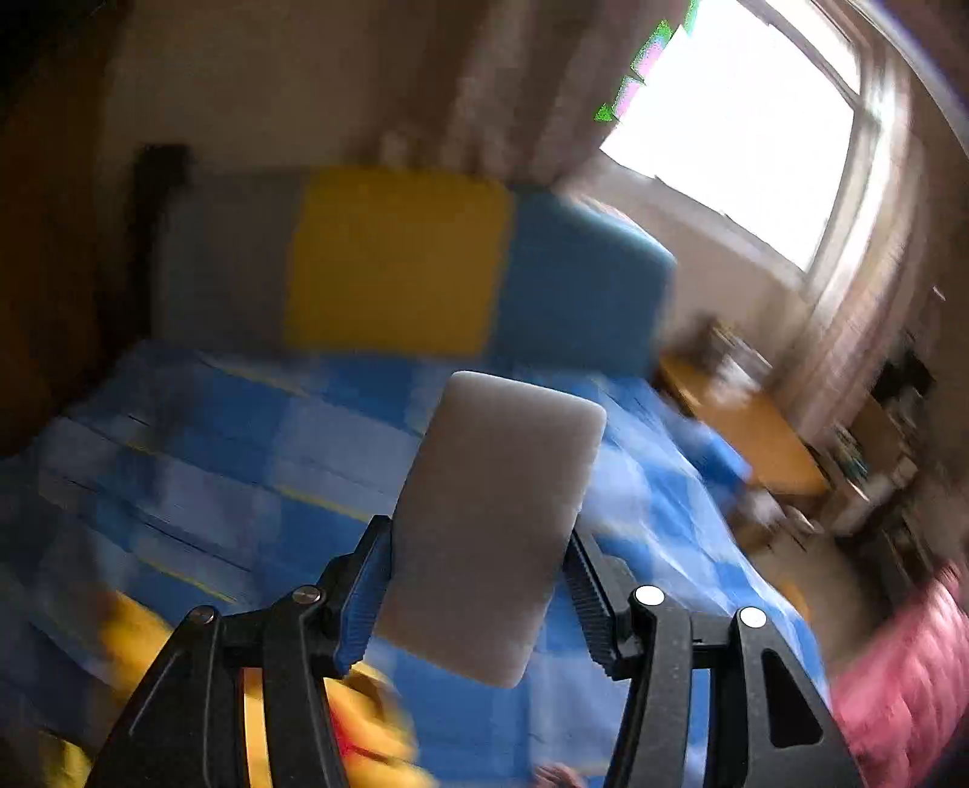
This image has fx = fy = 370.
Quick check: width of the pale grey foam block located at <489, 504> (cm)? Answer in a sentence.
A gripper closing on the pale grey foam block located at <489, 504> needs an opening of about 5.3 centimetres.

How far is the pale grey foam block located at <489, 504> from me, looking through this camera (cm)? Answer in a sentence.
The estimated depth of the pale grey foam block located at <489, 504> from the camera is 11.0 centimetres.

